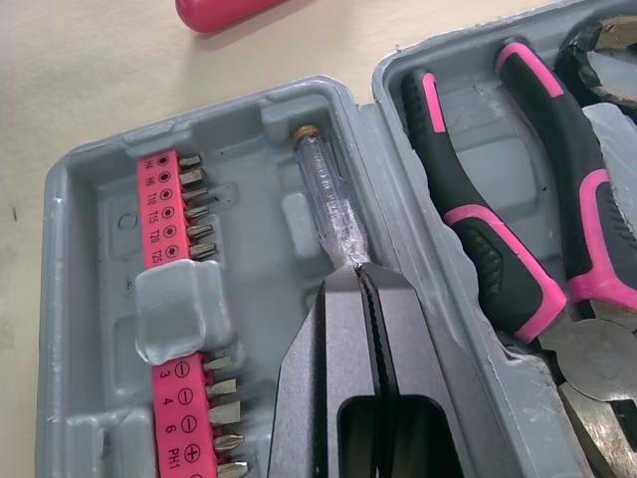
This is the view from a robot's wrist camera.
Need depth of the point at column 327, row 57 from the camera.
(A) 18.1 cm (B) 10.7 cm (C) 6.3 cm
A
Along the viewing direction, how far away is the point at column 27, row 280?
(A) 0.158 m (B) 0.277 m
A
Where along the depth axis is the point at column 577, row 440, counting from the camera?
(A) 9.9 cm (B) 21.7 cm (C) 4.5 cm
A
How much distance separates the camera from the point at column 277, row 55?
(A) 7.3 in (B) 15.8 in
A
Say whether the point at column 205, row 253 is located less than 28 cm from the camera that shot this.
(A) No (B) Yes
B
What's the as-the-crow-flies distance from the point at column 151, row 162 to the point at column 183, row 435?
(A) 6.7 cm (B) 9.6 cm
B
